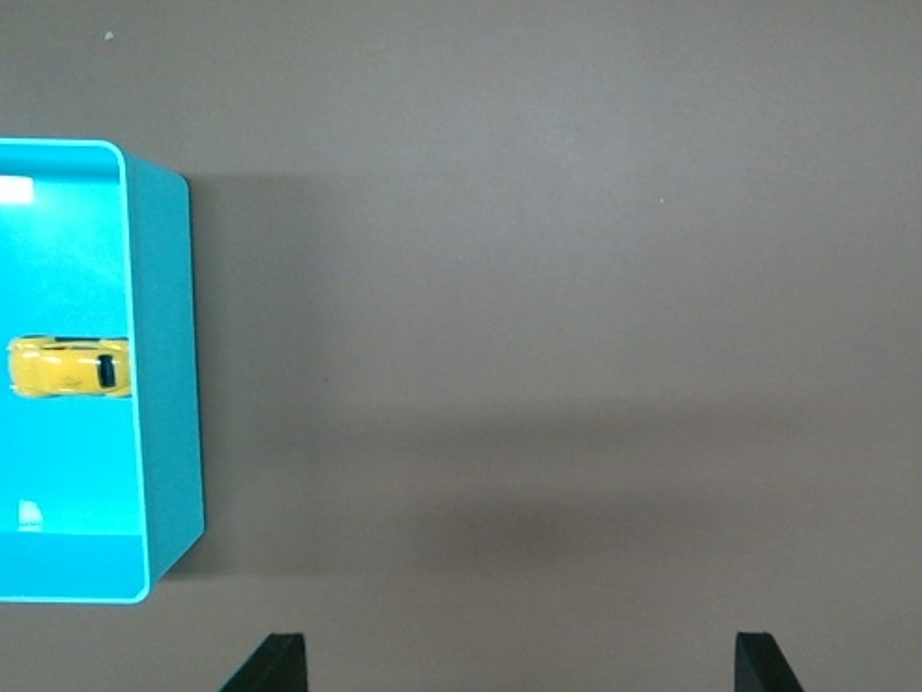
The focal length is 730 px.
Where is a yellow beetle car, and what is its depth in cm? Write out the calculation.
Position in the image: (49, 367)
Edges: (70, 337), (70, 395)
Span in the image = 395 - 337 = 58 px
Real span: about 4.7 cm
Distance = focal length * real span / span in the image = 730 * 4.7 / 58 = 59.2 cm
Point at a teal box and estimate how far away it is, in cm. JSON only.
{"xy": [83, 432], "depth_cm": 60.0}
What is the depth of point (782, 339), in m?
0.593
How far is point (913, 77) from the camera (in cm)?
56.2
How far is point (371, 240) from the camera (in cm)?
57.8
